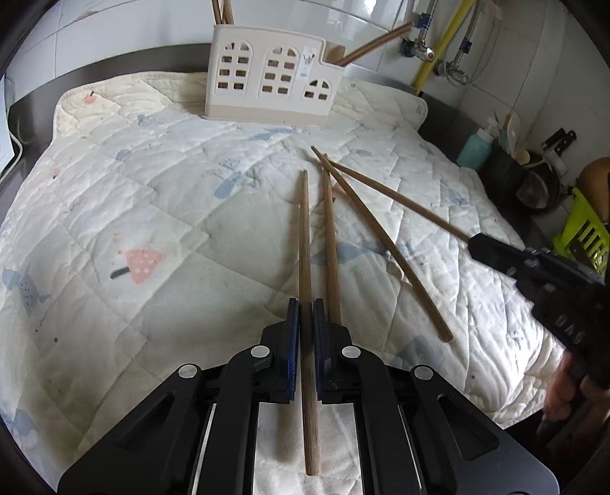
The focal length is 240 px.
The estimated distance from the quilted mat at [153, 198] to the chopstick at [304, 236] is 0.127 meters.
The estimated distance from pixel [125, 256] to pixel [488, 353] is 0.283 meters.
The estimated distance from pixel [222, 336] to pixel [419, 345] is 0.122 meters.
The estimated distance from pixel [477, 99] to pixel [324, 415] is 0.768 meters.
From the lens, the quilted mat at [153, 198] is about 0.158 meters away.
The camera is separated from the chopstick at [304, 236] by 0.166 meters.
